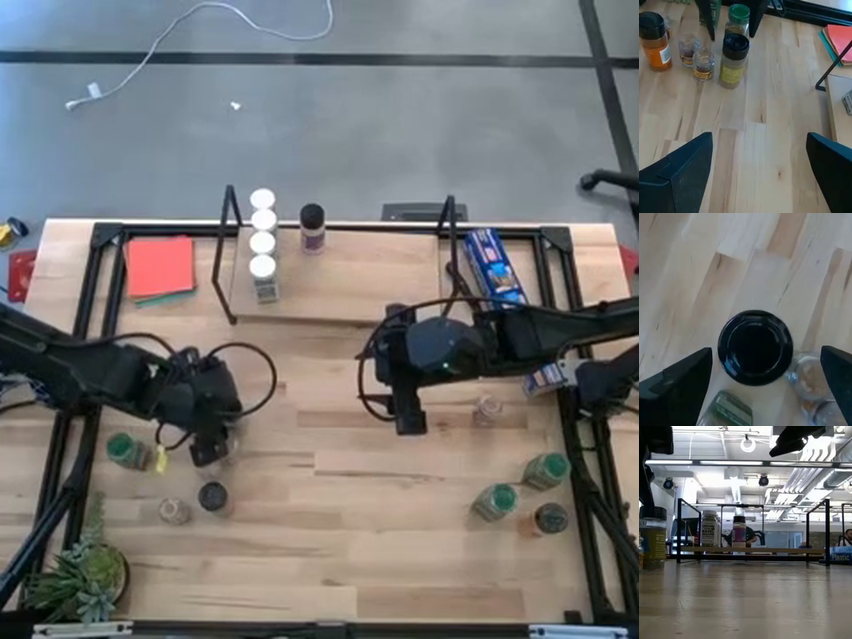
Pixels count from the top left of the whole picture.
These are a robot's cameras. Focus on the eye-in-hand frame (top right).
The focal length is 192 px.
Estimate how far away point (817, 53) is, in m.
0.496
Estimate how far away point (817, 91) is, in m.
0.430
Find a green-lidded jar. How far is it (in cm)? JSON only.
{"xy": [738, 15], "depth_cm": 34.3}
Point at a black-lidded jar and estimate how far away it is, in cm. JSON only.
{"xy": [733, 59], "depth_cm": 31.7}
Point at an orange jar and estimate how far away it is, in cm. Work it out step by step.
Position in the image: (653, 40)
Edge pixels: (642, 45), (668, 35)
Apparent span = √((668 - 642)² + (45 - 35)²) = 28 px
Physical span ≈ 4.7 cm
Depth = focal length × physical span / apparent span = 192 × 4.7 / 28 = 32.2 cm
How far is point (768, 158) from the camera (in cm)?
33.3
